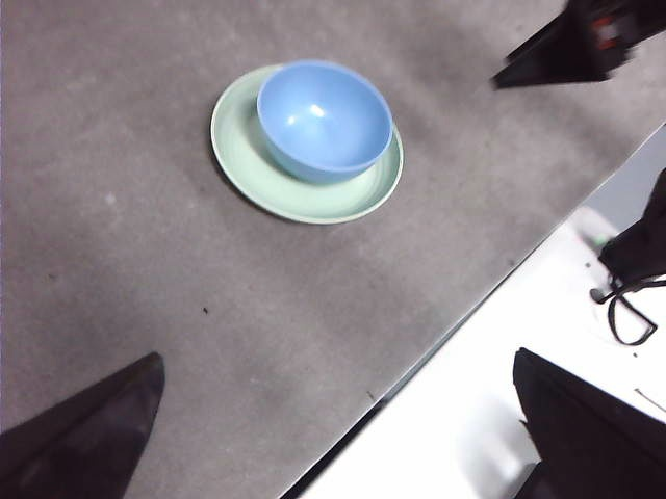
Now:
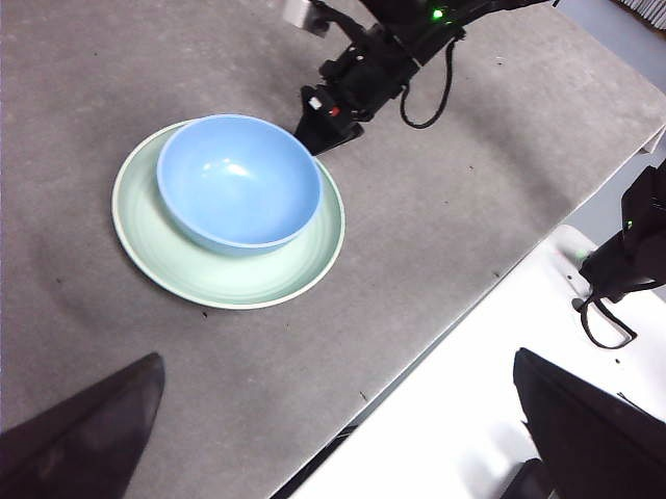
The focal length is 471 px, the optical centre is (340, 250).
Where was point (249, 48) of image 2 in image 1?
[249, 16]
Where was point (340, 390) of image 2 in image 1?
[347, 389]
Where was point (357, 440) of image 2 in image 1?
[365, 440]
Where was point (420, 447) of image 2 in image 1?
[429, 448]
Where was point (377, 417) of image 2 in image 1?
[385, 417]
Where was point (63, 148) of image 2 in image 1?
[53, 132]
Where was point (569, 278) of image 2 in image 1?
[588, 266]
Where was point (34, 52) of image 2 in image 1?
[20, 26]
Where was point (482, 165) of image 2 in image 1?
[498, 143]
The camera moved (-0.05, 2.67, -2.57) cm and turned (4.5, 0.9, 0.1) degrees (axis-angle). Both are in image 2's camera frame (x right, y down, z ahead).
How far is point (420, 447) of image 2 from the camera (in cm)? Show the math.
In image 1: (429, 448)
Lens distortion: small
With the camera's turn undone = (429, 448) rotated by (-4.5, -0.9, -0.1) degrees = (425, 492)
Disparity in y = 492 - 447 = 45 px
Pixels from centre = 492 - 250 = 242 px
Depth = (focal length × move down - pixels from centre × move ahead) / disparity = (471 × 2.67 - 242 × (-2.57)) / 45 = (1257.57 - (-621.94)) / 45 = 1879.51 / 45 = 41.8 cm
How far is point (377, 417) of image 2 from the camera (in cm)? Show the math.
In image 1: (385, 417)
Lens distortion: small
With the camera's turn undone = (385, 417) rotated by (-4.5, -0.9, -0.1) degrees = (379, 460)
Disparity in y = 460 - 417 = 43 px
Pixels from centre = 460 - 250 = 210 px
Depth = (focal length × move down - pixels from centre × move ahead) / disparity = (471 × 2.67 - 210 × (-2.57)) / 43 = (1257.57 - (-539.7)) / 43 = 1797.27 / 43 = 41.8 cm
